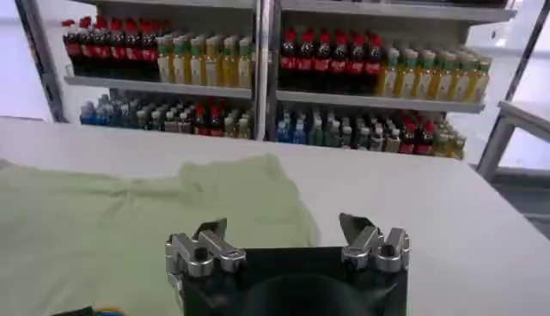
Q1. In this picture, how far from the camera is the spot at (139, 114)?
A1. Estimated at 136.0 centimetres.

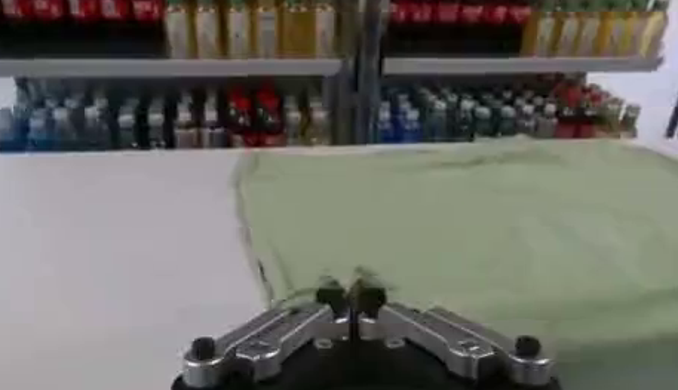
Q2. In this picture, how far from the camera is the T-shirt at (512, 230)?
A2. Estimated at 45.8 centimetres.

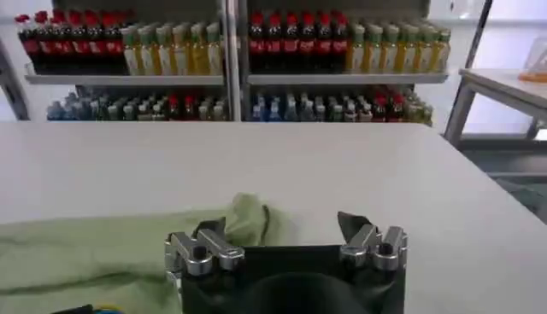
Q3. In this picture, how far from the camera is the T-shirt at (244, 216)?
A3. Estimated at 34.2 centimetres.

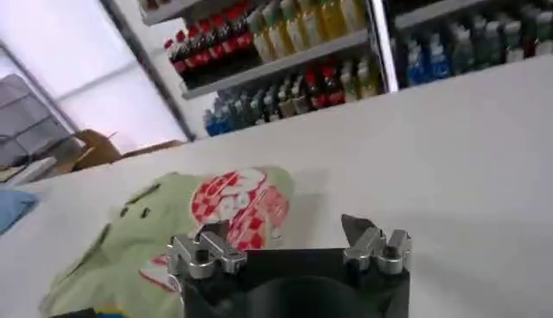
Q4. In this picture, how far from the camera is the shirt at (130, 251)?
A4. Estimated at 34.2 centimetres.

